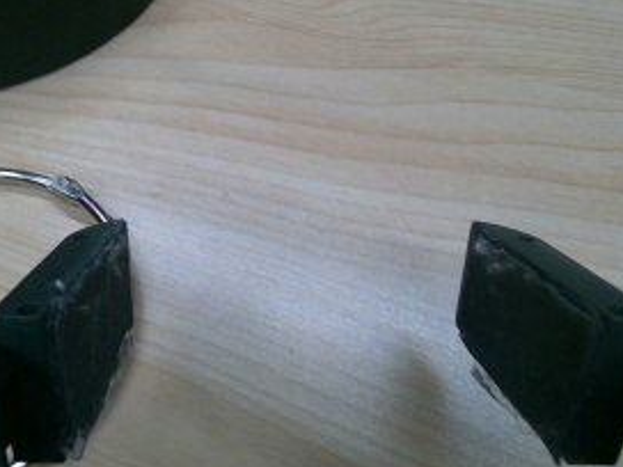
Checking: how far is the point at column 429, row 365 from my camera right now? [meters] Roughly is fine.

about 0.12 m

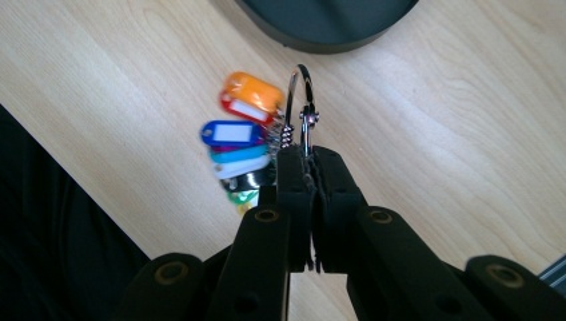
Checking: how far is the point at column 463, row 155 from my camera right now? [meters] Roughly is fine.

about 0.24 m

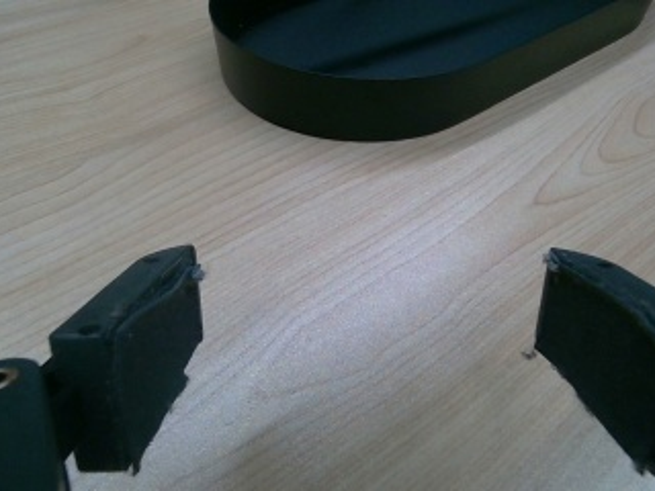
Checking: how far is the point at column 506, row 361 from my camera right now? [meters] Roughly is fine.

about 0.14 m

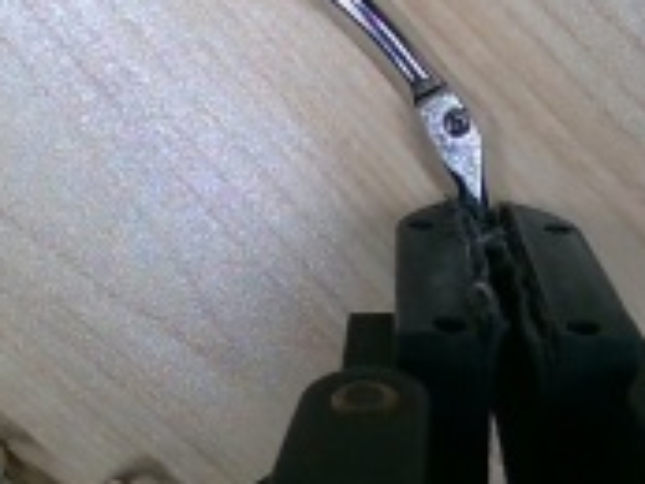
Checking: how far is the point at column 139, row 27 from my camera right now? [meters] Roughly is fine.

about 0.11 m

